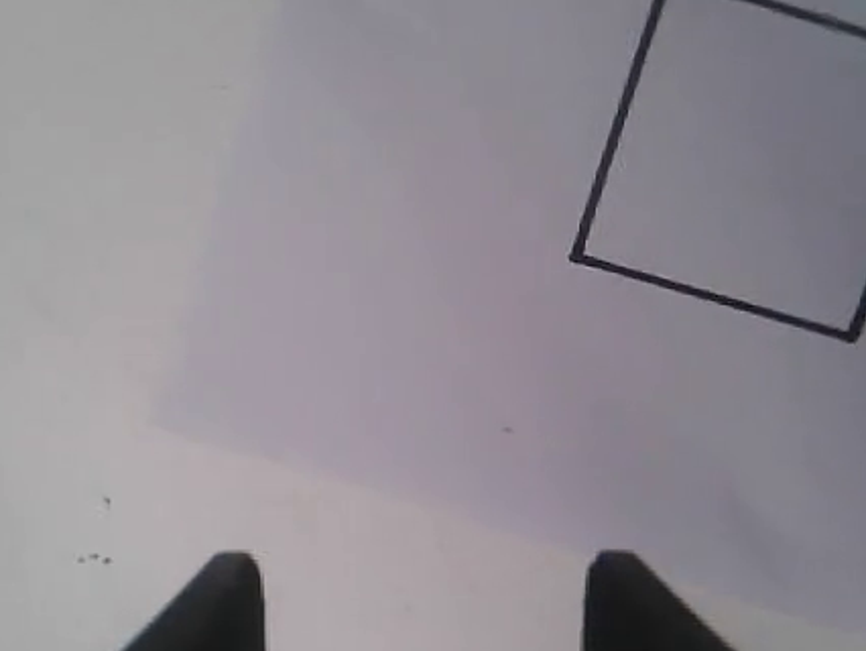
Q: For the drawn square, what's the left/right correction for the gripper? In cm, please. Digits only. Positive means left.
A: -9.3
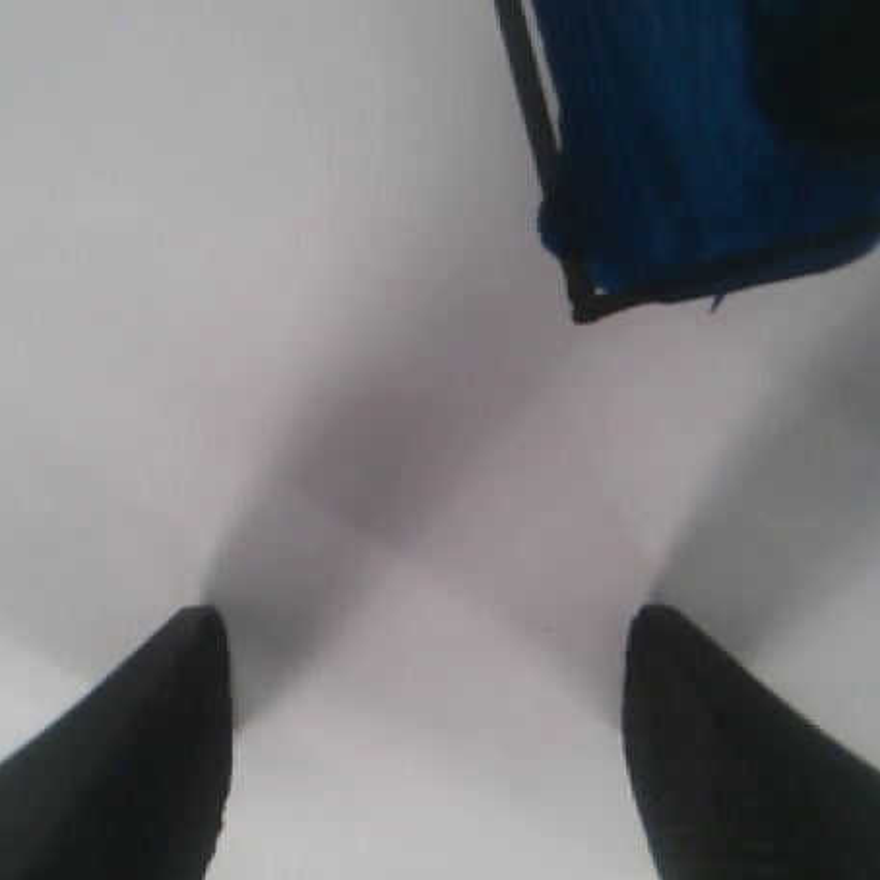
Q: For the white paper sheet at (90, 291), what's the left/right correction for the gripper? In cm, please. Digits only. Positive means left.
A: 4.0
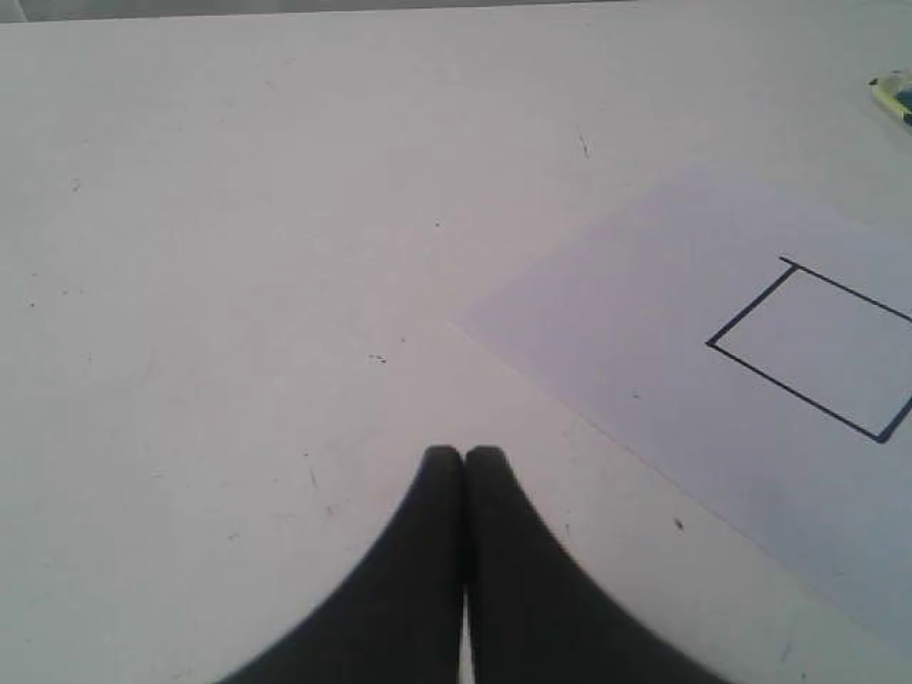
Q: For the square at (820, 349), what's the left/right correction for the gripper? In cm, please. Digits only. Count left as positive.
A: -16.4
